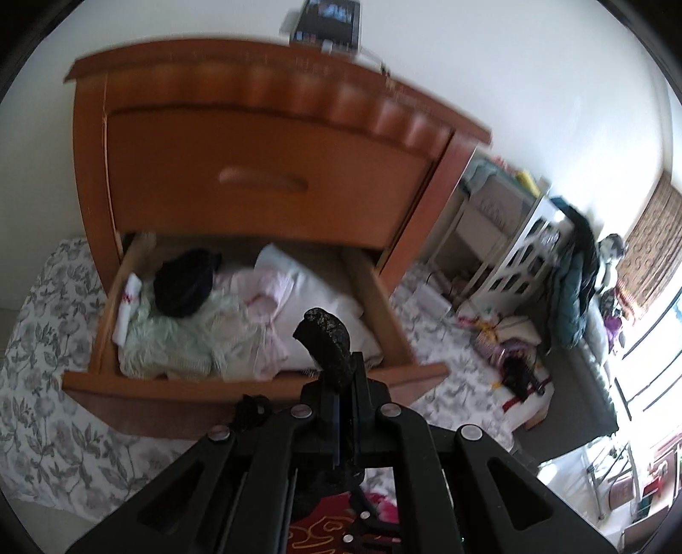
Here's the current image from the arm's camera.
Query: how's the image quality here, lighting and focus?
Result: It's a bit soft and dim, with the window area on the right blown out.
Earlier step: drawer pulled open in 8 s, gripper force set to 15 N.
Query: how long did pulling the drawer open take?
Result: 8 s
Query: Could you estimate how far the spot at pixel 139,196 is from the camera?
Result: 213 millimetres, roughly.
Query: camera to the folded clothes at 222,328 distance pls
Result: Around 257 millimetres.
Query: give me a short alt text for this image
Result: Gripper with dark cloth at an open clothes drawer
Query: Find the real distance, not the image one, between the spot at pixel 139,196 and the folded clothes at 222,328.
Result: I get 181 millimetres.
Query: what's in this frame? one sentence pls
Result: A black gripper holds a dark piece of fabric in front of a wooden drawer unit with its lower drawer open and full of clothes, with a cluttered room to the right.
